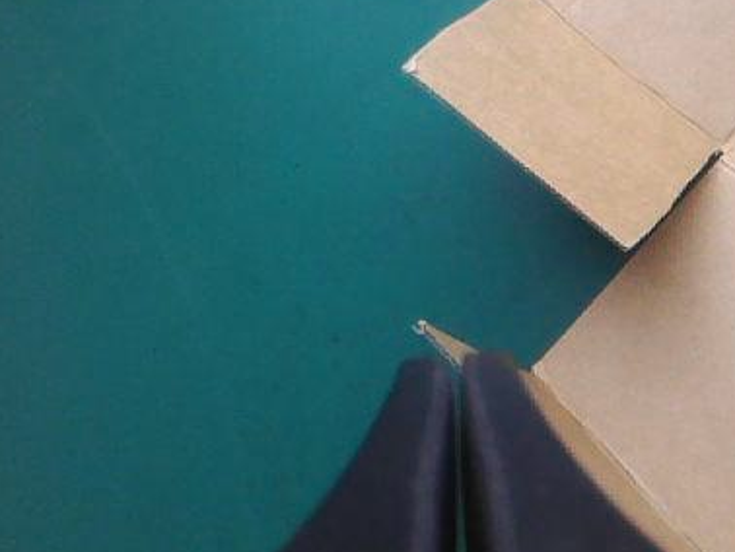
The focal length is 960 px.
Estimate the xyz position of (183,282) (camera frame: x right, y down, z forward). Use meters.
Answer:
(-0.084, 0.002, 0.454)

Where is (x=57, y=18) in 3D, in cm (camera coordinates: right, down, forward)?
(-17.3, -14.5, 54.4)

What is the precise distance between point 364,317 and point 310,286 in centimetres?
3.2

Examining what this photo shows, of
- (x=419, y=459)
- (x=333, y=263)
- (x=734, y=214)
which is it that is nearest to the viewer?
(x=419, y=459)

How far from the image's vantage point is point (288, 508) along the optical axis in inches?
15.77

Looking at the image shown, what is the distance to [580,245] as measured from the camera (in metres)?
0.350

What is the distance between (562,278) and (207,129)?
0.201 metres

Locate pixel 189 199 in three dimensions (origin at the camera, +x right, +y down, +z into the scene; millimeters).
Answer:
(-84, -37, 462)

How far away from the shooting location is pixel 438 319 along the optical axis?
1.238 ft

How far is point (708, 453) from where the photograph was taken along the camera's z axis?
0.306 meters

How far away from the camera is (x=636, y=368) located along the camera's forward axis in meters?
0.324

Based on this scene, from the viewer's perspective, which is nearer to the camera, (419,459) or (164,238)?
(419,459)

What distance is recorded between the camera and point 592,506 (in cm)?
8.3

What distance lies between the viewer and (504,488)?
8.7 centimetres

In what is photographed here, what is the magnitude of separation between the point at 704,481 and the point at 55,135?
1.236 feet

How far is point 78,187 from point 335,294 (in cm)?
17.6

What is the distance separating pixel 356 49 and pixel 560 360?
0.172 m

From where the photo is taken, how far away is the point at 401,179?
0.399 meters

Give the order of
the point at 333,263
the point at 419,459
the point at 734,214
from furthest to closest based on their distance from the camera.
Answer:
the point at 333,263
the point at 734,214
the point at 419,459

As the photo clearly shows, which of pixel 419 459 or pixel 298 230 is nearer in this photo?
pixel 419 459

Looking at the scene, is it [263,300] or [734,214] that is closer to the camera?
[734,214]

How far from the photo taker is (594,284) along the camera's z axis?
344 millimetres

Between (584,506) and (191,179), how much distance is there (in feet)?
1.314
